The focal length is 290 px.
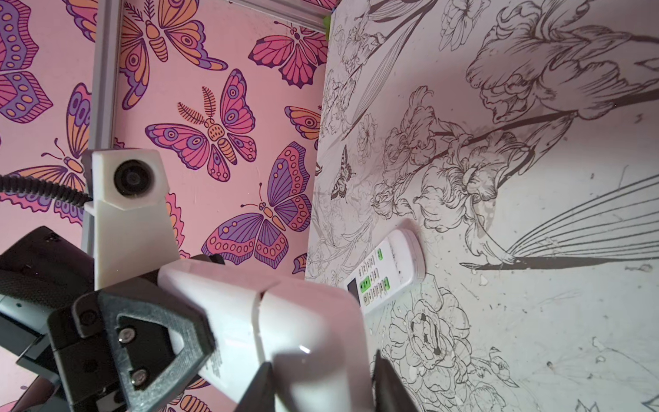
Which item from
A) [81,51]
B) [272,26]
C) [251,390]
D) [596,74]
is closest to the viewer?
[251,390]

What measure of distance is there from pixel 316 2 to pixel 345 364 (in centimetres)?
68.4

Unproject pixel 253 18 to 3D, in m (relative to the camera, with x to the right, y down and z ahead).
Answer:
(-0.157, -0.360, 0.607)

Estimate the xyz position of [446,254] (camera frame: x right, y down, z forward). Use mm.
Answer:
(101, 39, 255)

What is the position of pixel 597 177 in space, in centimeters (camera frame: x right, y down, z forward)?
(14.5, -1.4, 16.2)

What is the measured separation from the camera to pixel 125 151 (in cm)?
16.7

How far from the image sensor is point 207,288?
4.72 inches

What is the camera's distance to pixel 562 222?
174 millimetres

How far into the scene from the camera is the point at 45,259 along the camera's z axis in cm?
20.0

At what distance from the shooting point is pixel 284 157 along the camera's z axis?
64.6 centimetres

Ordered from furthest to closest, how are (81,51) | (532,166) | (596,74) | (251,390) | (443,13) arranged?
(81,51)
(443,13)
(532,166)
(596,74)
(251,390)

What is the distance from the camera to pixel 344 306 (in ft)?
0.27

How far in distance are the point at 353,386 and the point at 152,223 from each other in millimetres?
167

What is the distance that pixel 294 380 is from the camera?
86 mm

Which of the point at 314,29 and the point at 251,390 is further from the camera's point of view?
the point at 314,29

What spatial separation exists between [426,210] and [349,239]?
0.17 meters

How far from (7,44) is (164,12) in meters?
0.25

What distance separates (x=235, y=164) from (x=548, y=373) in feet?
1.87

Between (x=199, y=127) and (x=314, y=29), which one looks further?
(x=314, y=29)

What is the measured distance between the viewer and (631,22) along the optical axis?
154 mm

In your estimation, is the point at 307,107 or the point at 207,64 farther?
the point at 307,107

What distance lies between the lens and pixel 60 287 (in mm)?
201

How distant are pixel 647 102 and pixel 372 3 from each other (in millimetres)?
375
